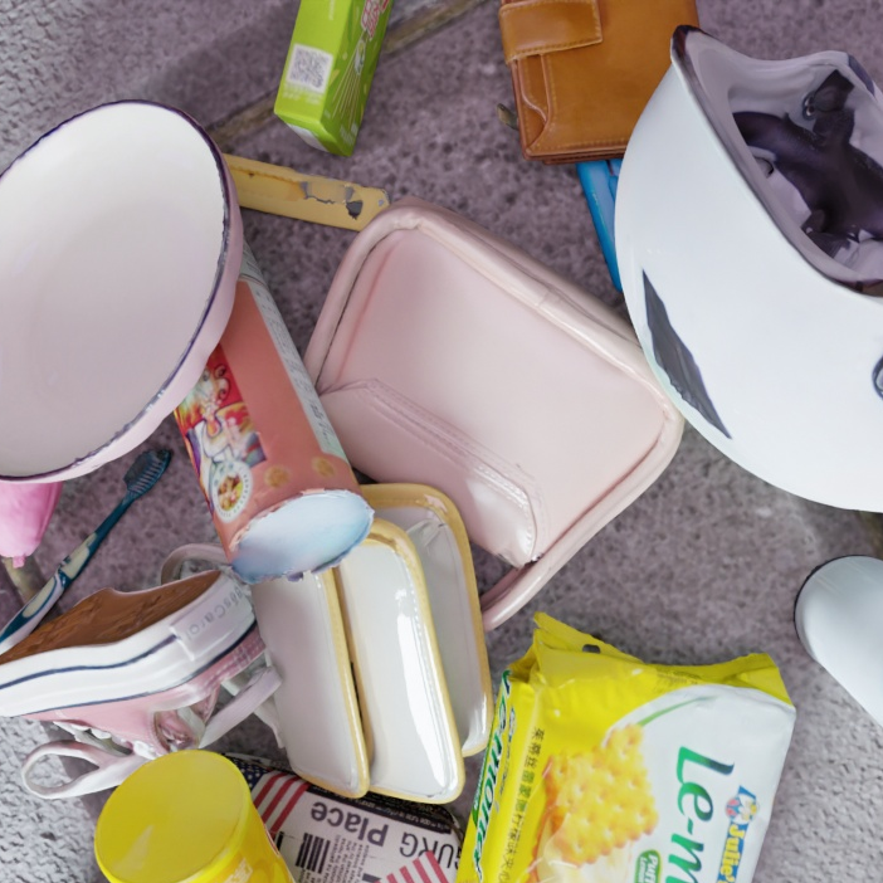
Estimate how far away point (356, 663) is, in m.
0.579
